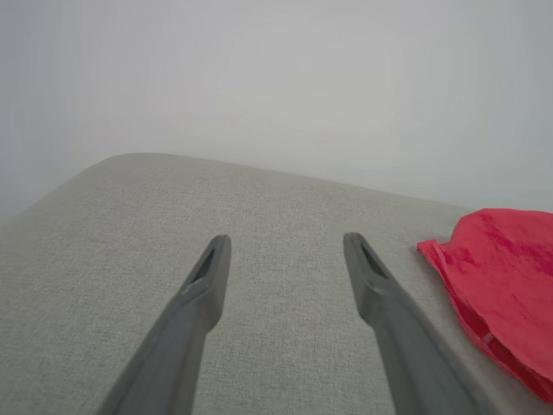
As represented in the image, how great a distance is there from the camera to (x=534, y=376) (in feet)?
0.643

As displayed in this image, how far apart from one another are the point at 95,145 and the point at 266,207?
50.9 centimetres

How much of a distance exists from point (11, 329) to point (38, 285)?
41 mm

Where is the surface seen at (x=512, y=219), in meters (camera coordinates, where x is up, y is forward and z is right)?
(-0.013, 0.285, 0.250)

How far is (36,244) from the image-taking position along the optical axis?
0.923 feet

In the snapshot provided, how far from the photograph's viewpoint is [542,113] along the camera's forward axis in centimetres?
56.2

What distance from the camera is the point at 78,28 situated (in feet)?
1.734

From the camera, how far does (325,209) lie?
0.382 meters

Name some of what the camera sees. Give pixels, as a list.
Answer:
- garment (544, 288)

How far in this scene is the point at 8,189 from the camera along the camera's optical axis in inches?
26.90

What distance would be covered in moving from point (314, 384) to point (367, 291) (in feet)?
0.535

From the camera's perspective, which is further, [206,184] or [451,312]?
[206,184]

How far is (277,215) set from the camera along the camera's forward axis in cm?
35.9

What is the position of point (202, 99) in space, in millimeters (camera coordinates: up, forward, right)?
(221, 581, -151)

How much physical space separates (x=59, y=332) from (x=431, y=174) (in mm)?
697

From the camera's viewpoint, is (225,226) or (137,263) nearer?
(137,263)

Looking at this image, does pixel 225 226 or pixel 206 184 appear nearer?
pixel 225 226

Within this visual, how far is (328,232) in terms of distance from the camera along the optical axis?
0.338 meters
